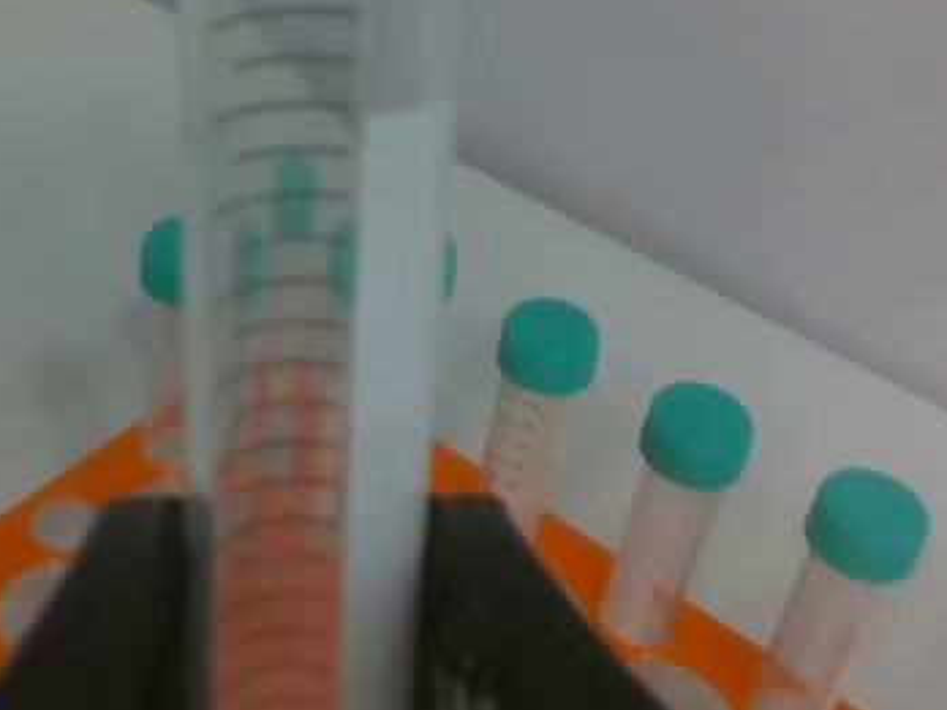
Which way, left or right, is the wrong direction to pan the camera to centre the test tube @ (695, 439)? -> left
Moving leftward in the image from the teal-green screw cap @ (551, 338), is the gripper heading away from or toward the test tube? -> away from
